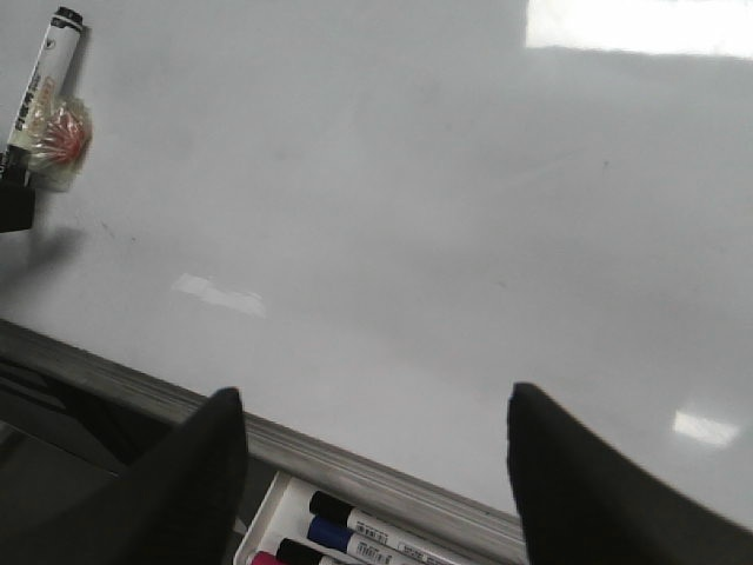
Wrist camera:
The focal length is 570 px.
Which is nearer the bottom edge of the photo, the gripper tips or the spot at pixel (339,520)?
the spot at pixel (339,520)
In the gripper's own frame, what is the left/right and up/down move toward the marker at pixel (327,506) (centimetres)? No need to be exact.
left 4, then down 23
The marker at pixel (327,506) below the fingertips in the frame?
yes
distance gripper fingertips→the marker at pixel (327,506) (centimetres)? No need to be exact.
33
